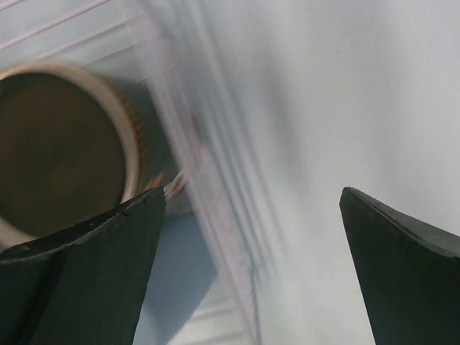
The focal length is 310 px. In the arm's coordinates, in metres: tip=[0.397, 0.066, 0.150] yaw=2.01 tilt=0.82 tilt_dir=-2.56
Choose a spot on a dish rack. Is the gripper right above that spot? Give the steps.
Dish rack: at (131, 33)
Going straight down, the gripper lands at: (274, 164)
Error right in the image ~ -0.134 m
Error up in the image ~ 0.122 m
Image right, in the arm's axes = (cos(yaw), sin(yaw)) = (cos(2.01), sin(2.01)) = (-0.425, 0.905)
Image up, in the arm's axes = (-sin(yaw), cos(yaw)) = (-0.905, -0.425)
Move = error right * image right + error up * image up = -0.134 * (-0.425, 0.905) + 0.122 * (-0.905, -0.425) = (-0.053, -0.173) m
Target = tip + move = (0.397, 0.066) + (-0.053, -0.173) = (0.344, -0.107) m
Distance to move = sqrt((-0.053)**2 + (-0.173)**2) = 0.181 m
Lined up (within 0.02 m)? 0.181 >= 0.02, so no
